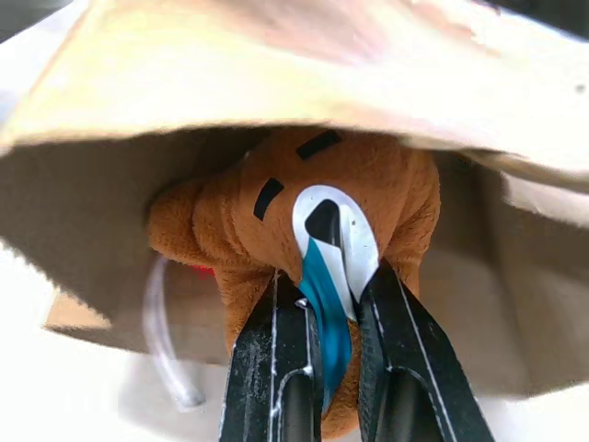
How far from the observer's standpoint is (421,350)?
63 millimetres

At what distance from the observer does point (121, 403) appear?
0.133 meters

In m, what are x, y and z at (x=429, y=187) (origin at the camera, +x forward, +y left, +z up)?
(0.091, -0.035, 0.008)

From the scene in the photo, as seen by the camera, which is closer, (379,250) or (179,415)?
(379,250)

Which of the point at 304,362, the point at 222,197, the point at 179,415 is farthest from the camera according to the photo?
the point at 179,415

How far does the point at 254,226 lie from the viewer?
0.264 feet

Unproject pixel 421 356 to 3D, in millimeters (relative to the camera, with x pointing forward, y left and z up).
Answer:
(62, -23, -23)

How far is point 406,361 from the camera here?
6.2 cm

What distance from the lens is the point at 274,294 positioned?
0.072 meters

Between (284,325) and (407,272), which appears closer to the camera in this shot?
(284,325)

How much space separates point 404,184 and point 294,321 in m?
0.038

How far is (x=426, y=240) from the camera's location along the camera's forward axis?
100 mm

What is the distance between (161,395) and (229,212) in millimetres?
89

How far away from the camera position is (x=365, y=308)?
0.070 meters

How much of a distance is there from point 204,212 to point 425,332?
62 mm

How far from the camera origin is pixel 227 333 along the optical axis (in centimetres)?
11.4

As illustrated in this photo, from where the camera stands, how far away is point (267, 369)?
0.203 feet

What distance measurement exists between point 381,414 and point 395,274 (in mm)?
27

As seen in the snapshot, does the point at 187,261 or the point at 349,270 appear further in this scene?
the point at 187,261

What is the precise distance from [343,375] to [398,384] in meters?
0.016

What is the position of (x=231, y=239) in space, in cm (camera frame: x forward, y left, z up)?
(9.2, 1.5, -0.5)

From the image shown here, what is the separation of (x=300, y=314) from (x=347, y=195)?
0.98 inches

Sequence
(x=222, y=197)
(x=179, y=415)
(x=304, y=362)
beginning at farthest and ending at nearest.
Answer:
(x=179, y=415)
(x=222, y=197)
(x=304, y=362)
